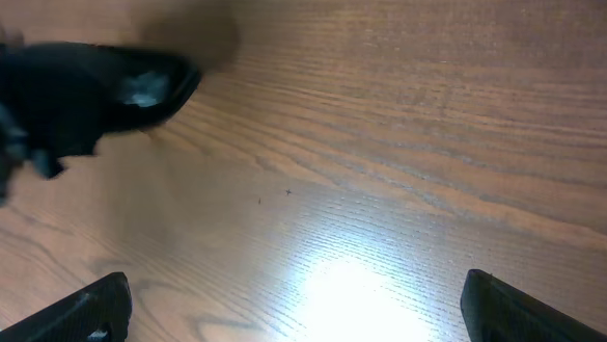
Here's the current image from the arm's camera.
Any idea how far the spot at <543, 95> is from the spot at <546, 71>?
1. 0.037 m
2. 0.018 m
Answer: 2.
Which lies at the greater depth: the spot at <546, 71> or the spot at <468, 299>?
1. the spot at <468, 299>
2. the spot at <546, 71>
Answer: 2.
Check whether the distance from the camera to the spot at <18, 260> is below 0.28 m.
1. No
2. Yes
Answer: 1.
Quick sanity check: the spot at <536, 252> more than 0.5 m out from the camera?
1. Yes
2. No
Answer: 2.
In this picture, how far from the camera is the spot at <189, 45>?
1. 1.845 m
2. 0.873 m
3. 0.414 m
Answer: 3.
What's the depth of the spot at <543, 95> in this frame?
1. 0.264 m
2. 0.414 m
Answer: 1.
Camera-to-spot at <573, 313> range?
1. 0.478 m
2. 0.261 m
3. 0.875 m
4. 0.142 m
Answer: 2.
